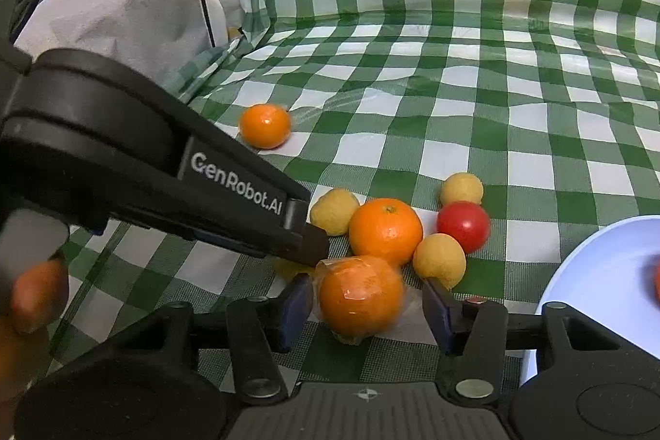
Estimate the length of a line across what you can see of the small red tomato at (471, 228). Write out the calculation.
True size ~ 2.9 cm
Endpoints: (443, 207), (487, 240)
Size in the image = sqrt((487 - 443)**2 + (240 - 207)**2) = 55 px
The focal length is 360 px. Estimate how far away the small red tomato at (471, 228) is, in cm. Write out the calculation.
Distance from the camera = focal length * true size / size in the image = 360 * 2.9 / 55 = 19.0 cm
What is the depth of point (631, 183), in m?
0.203
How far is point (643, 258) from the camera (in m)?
0.158
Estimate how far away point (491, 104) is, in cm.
27.7
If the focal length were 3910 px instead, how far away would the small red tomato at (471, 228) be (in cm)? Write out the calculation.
Distance from the camera = focal length * true size / size in the image = 3910 * 2.9 / 55 = 206.2 cm
